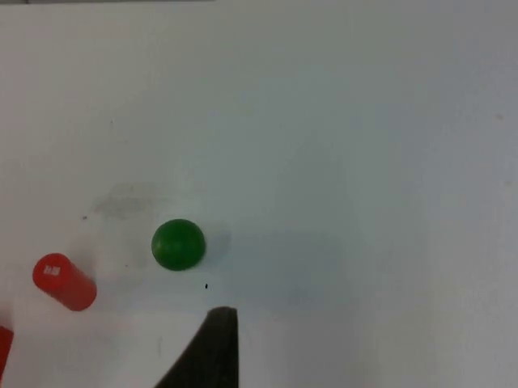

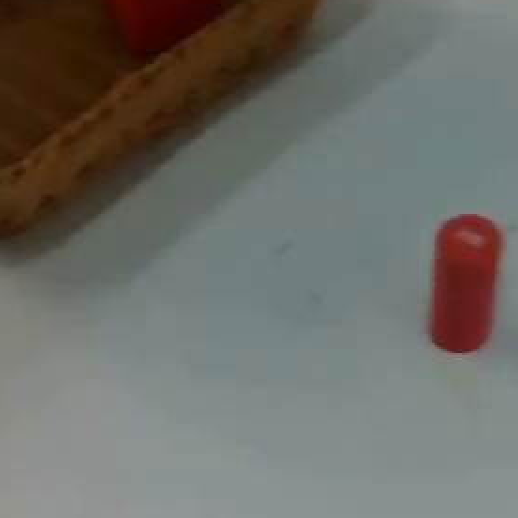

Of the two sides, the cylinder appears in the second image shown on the right.
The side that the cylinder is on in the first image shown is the left.
